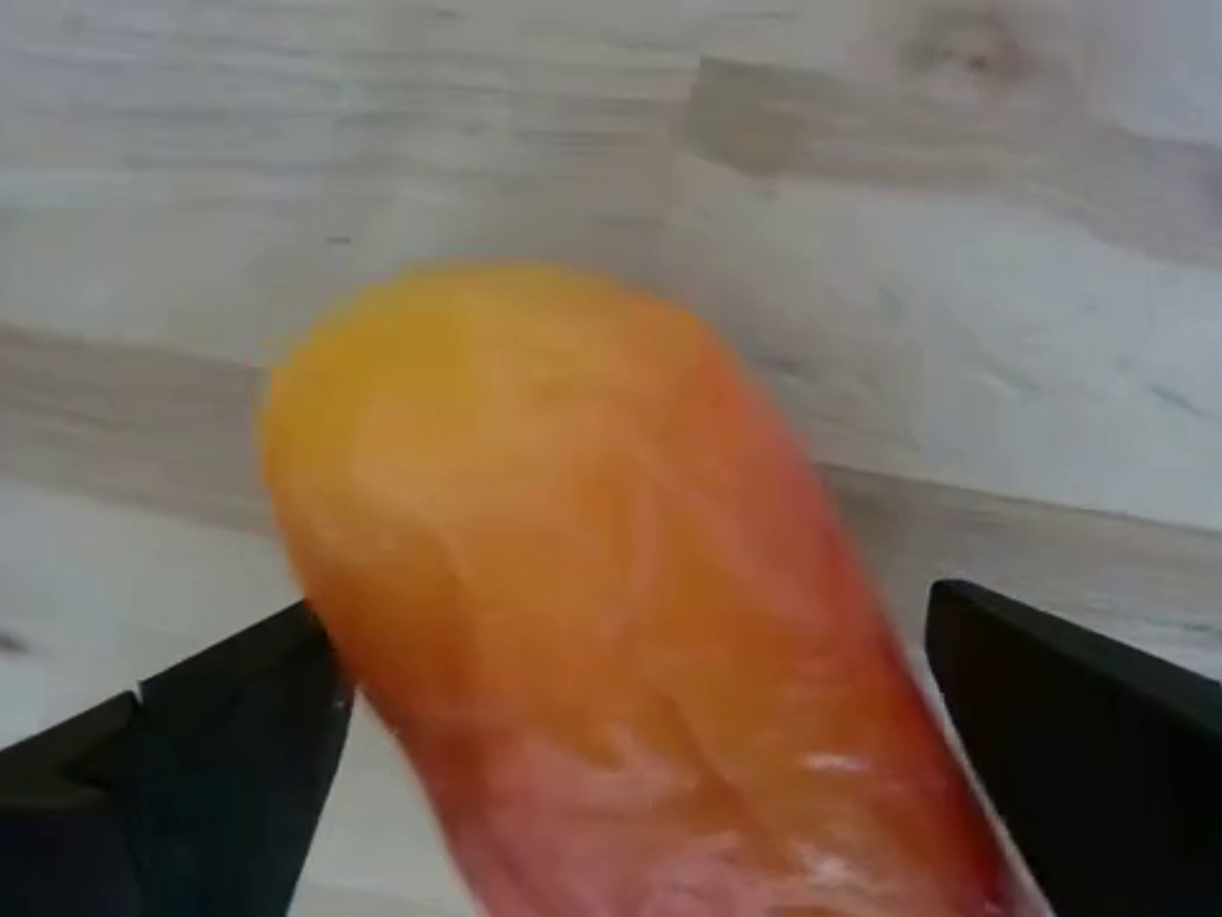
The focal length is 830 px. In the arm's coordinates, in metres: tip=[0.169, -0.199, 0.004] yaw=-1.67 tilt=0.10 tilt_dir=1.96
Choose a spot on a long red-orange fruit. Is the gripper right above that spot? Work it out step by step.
Long red-orange fruit: at (584, 587)
Where the gripper would land: (640, 611)
Offset right in the picture ≈ -0.005 m
Offset up in the picture ≈ 0.024 m
Picture right, in the arm's axes = (cos(yaw), sin(yaw)) = (cos(-1.67), sin(-1.67)) = (-0.099, -0.995)
Picture up, in the arm's axes = (-sin(yaw), cos(yaw)) = (0.995, -0.099)
Move = offset right · picture right + offset up · picture up = -0.005 · (-0.099, -0.995) + 0.024 · (0.995, -0.099) = (0.024, 0.003) m
New position = tip + move = (0.169, -0.199) + (0.024, 0.003) = (0.193, -0.196) m
Length of the move = √(0.024² + 0.003²) = 0.024 m
Lined up (within 0.02 m)? 0.024 ≥ 0.02, so no
